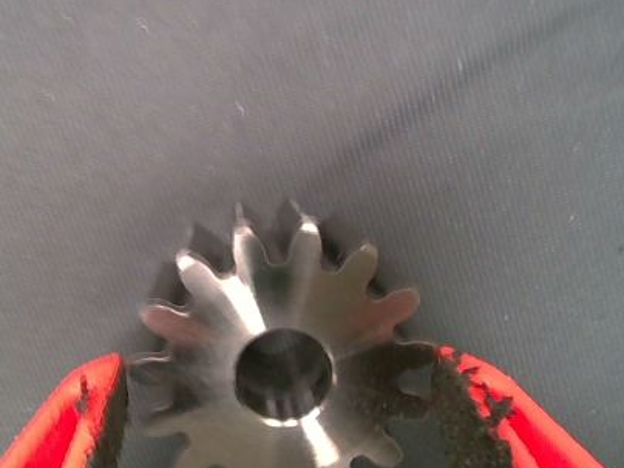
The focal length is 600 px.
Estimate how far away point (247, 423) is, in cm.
9.7
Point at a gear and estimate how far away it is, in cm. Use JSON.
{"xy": [303, 396], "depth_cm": 9.9}
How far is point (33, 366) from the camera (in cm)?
12.3
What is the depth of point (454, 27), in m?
0.117
